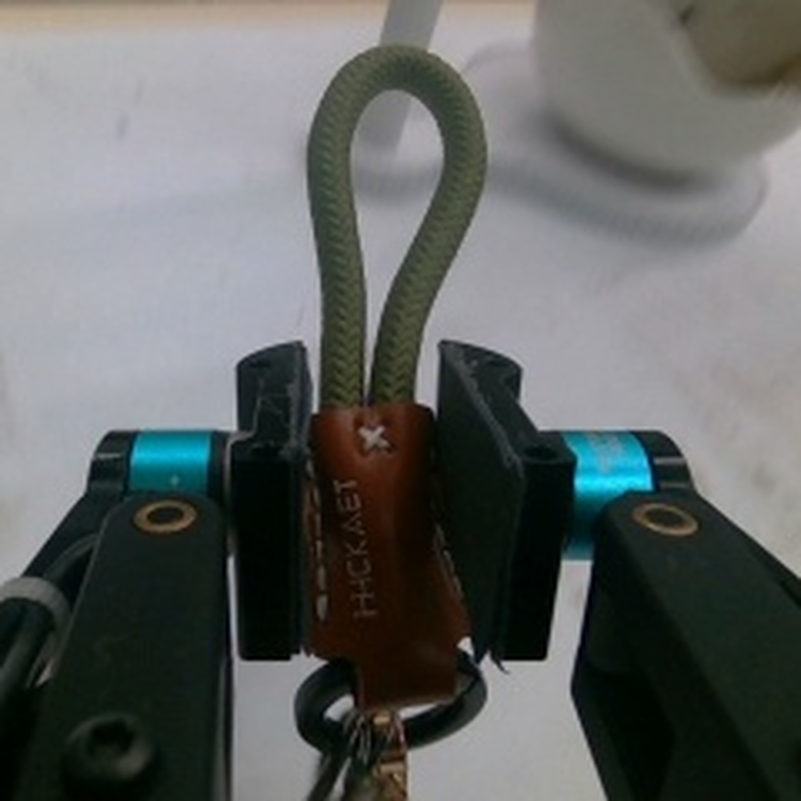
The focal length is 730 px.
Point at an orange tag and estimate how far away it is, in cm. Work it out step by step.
Location: (388, 609)
Edge pixels: (387, 405), (387, 705)
Size in the image = 705 - 405 = 300 px
Physical size: about 4.1 cm
Distance from the camera = focal length * physical size / size in the image = 730 * 4.1 / 300 = 10.0 cm
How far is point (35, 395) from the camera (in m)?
0.212
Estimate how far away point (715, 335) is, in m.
0.298
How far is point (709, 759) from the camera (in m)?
0.053
